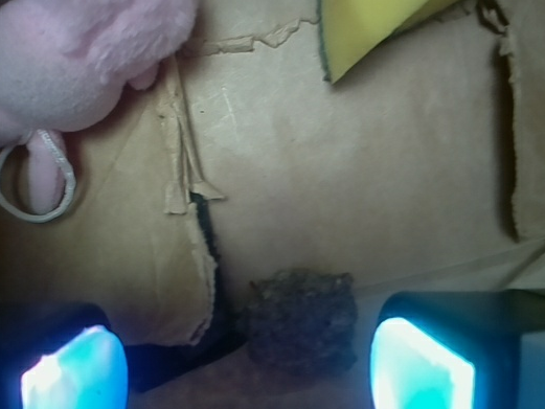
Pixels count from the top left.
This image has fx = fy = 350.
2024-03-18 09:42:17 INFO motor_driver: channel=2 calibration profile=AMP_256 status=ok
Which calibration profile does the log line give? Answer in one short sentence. The log line gives the calibration profile as AMP_256.
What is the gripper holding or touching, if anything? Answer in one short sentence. The gripper doesn't appear to be holding anything.
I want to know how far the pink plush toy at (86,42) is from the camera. 7.6 centimeters
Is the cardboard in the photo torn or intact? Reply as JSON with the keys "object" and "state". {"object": "cardboard", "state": "torn"}
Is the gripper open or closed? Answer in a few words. It is open.
